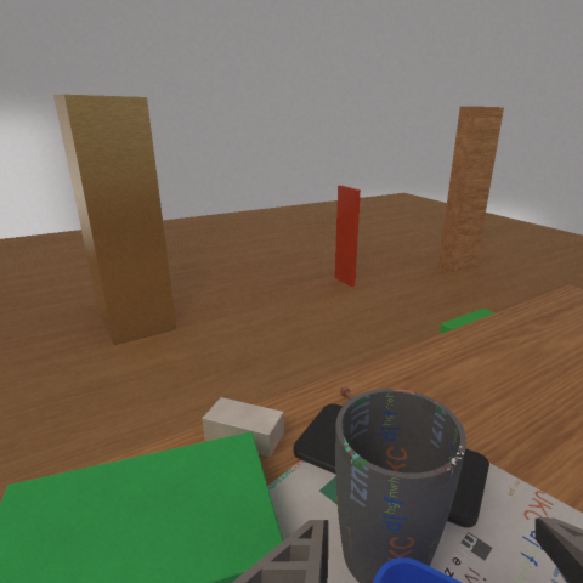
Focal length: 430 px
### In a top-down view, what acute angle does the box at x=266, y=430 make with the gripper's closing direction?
17°.

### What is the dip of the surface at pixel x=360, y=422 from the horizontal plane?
88°.

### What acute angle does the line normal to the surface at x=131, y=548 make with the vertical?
0°.

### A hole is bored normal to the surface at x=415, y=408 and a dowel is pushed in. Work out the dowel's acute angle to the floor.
1°.

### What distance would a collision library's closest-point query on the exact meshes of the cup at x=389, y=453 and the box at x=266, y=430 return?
8.7 centimeters.

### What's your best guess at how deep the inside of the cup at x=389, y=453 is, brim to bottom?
10.2 centimeters.

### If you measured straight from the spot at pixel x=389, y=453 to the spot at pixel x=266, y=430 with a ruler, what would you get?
11.1 centimeters.

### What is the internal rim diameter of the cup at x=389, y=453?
6.7 centimeters.

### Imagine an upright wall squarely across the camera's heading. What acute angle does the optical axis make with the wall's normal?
23°.

